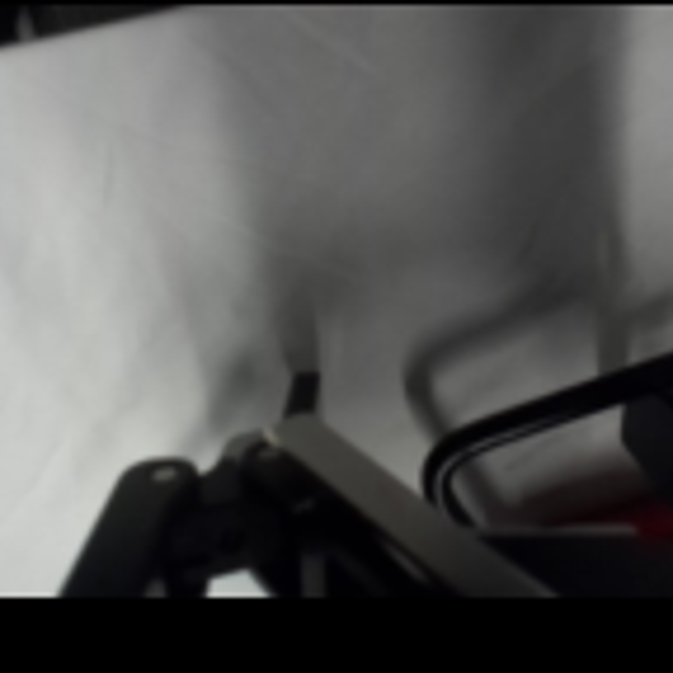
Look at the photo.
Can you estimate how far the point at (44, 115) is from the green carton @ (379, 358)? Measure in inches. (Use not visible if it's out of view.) not visible
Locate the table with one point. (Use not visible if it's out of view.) (44, 247)
